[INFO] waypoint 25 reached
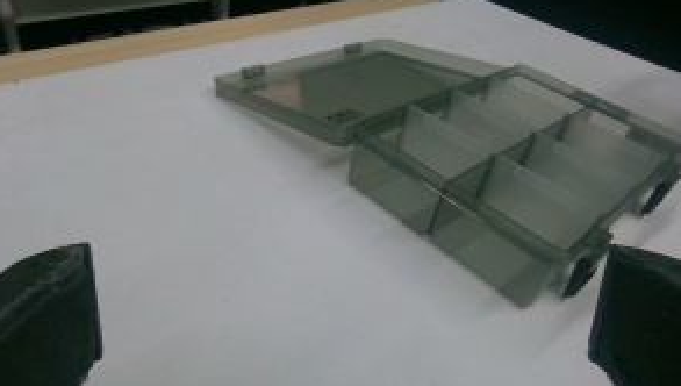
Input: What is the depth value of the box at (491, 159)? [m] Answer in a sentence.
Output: From the lens, the box at (491, 159) is about 0.289m away.
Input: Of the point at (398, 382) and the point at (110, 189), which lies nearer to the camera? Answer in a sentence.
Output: Looking at the point at (398, 382) and the point at (110, 189), the camera sits closer to the point at (398, 382).
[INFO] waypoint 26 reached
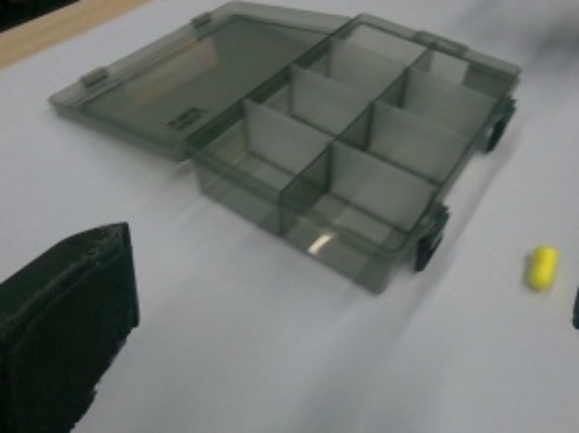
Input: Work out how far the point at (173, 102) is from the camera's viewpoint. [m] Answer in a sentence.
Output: Measured from the camera, the point at (173, 102) is 0.337m away.
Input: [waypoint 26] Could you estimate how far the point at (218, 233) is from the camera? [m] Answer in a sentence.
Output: Measured from the camera, the point at (218, 233) is 0.263m away.
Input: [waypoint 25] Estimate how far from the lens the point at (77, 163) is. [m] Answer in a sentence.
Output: The photo places the point at (77, 163) at a depth of 0.289m.
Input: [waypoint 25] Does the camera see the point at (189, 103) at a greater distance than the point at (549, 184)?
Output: Yes
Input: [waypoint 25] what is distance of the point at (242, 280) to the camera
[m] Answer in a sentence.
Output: Along the camera's viewing axis, the point at (242, 280) is 0.240m out.
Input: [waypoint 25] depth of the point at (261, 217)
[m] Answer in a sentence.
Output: The depth of the point at (261, 217) is 0.280m.
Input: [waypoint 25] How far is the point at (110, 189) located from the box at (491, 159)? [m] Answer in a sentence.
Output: The box at (491, 159) lies at a distance from the point at (110, 189) of about 0.214m.
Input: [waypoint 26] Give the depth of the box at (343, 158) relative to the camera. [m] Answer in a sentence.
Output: The z-distance from the camera to the box at (343, 158) is 0.251m.
